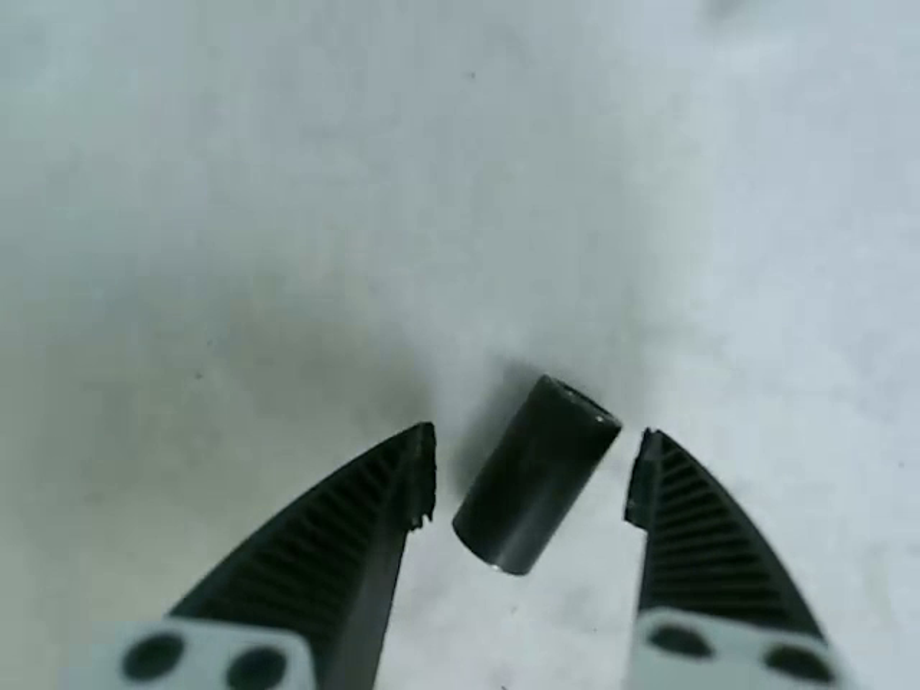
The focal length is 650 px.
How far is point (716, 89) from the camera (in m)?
0.12
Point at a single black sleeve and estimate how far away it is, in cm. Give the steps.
Pixel: (536, 476)
Edges: (480, 559), (584, 395)
Apparent size = sqrt((584 - 480)**2 + (559 - 395)**2) = 194 px
True size ~ 3.6 cm
Depth = focal length * true size / apparent size = 650 * 3.6 / 194 = 12.1 cm
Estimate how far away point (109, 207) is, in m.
0.12
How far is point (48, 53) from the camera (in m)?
0.11
